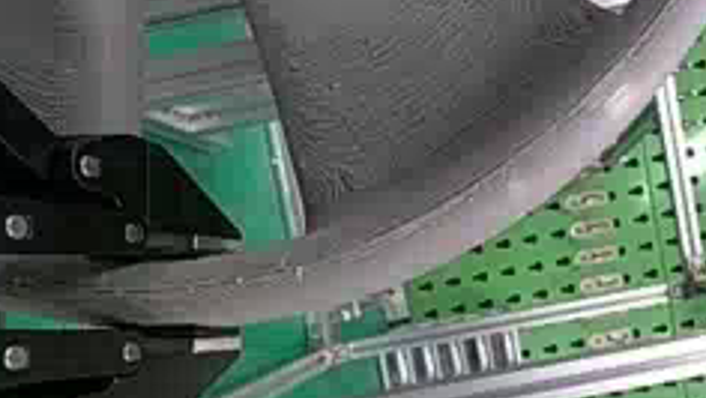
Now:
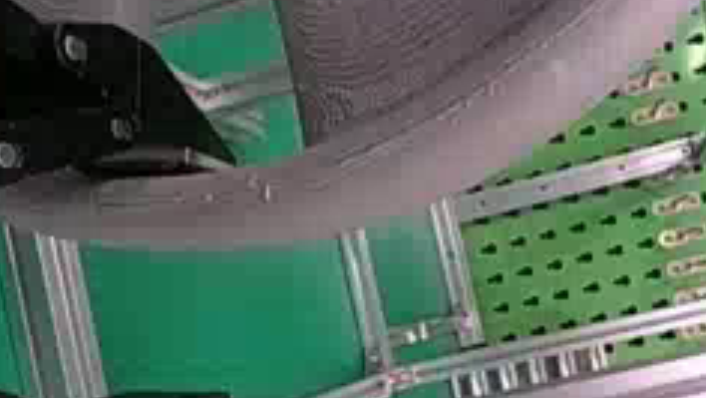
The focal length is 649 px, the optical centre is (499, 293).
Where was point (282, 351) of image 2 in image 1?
[244, 332]
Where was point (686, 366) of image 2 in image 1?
[564, 367]
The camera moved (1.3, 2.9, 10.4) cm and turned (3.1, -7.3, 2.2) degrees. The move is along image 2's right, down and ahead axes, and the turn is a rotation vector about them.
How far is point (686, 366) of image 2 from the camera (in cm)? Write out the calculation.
In image 1: (564, 367)
Lens distortion: small
Corrected for the turn = (564, 367) rotated by (-3.1, 7.3, -2.2) degrees = (653, 401)
Disparity in y = 401 - 366 = 35 px
Pixels from centre = 401 - 293 = 108 px
Depth = (focal length × move down - pixels from centre × move ahead) / disparity = (649 × 2.9 - 108 × 10.4) / 35 = (1882.1 - 1123.2) / 35 = 758.9 / 35 = 21.7 cm
